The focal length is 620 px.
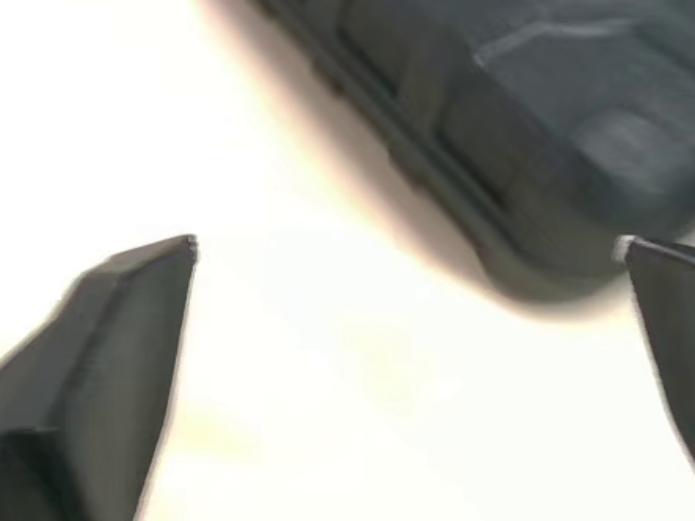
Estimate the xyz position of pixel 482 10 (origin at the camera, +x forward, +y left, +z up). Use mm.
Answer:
(176, -40, 73)

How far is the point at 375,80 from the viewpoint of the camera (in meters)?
0.196

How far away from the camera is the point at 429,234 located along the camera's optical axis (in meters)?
0.198

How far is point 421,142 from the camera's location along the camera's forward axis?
0.190m

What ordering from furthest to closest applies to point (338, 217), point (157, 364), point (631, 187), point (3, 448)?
point (338, 217)
point (631, 187)
point (157, 364)
point (3, 448)

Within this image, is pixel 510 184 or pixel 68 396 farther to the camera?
pixel 510 184

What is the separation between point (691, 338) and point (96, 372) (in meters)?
0.074

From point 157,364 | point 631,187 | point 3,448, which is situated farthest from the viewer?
point 631,187

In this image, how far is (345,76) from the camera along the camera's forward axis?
0.667 ft

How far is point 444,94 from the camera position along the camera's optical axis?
0.176 meters

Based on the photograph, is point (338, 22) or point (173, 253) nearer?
point (173, 253)

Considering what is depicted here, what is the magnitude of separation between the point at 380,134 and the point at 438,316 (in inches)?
2.53

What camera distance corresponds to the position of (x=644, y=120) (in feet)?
0.535

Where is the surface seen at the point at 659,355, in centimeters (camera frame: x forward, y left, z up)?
(9.0, -4.6, -1.4)

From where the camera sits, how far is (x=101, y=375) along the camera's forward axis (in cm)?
6.7

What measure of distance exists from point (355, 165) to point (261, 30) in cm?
6.7

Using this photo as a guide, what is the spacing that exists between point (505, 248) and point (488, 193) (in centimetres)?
1.7

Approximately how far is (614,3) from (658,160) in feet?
0.189

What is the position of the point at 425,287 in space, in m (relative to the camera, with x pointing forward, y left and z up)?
(0.189, -0.024, -0.008)

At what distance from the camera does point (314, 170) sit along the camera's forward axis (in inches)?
7.98

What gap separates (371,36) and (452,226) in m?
0.065

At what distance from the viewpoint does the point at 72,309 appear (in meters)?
0.072

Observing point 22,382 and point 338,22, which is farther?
point 338,22
